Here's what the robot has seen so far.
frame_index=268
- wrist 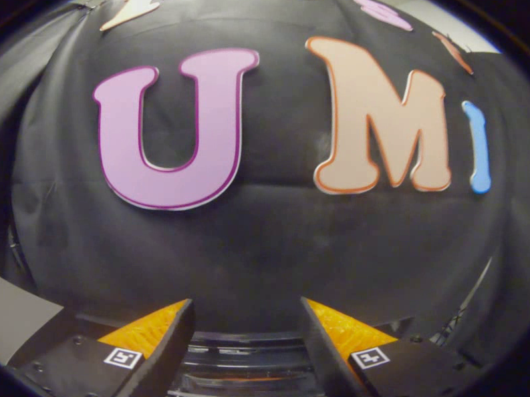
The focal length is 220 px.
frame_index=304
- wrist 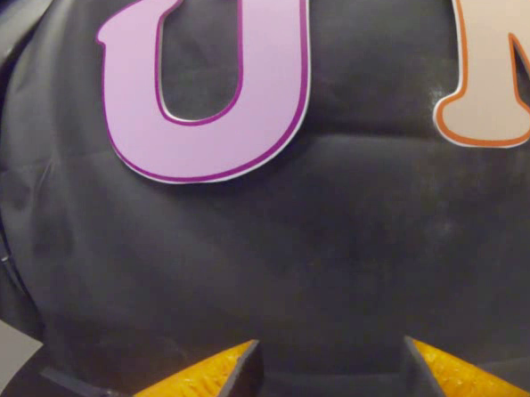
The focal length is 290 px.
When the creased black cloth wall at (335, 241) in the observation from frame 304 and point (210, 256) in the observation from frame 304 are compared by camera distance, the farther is point (210, 256) in the observation from frame 304.
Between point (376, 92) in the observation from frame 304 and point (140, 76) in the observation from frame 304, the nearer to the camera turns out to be point (376, 92) in the observation from frame 304.
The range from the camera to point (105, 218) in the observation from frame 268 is 332 millimetres.
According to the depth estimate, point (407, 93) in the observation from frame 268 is 285 millimetres from the camera.
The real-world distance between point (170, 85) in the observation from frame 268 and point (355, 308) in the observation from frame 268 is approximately 583 millimetres.
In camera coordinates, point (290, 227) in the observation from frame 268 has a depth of 332 millimetres.
